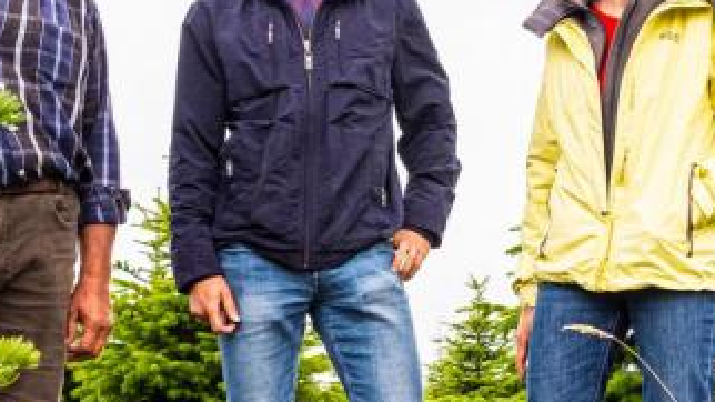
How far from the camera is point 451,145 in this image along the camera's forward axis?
4.67 metres

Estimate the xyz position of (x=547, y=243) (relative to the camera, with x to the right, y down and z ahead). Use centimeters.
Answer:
(61, 14, 426)

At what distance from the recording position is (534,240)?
4.44 meters

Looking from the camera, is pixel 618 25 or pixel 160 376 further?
pixel 160 376

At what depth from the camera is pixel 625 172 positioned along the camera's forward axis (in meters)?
4.16

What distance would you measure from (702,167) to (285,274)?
1369 millimetres

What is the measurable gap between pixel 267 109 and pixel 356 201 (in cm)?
43

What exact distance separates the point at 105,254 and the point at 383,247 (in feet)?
3.41

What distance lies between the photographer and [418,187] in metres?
4.58

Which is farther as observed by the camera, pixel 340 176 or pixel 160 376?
pixel 160 376

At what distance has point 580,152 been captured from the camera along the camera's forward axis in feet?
14.0

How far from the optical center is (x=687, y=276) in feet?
13.0

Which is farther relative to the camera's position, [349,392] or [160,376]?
[160,376]

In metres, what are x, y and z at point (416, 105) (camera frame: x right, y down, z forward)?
(0.21, -0.33, 4.67)

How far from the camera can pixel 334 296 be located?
4371 mm

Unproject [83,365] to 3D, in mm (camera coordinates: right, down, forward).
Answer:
(-2079, 1254, 10368)

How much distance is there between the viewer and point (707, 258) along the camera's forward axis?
3.98 m

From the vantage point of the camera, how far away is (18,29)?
15.0ft

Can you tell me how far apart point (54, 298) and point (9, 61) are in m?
0.80

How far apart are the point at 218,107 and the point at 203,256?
53 centimetres

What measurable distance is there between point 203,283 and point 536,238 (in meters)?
1.10
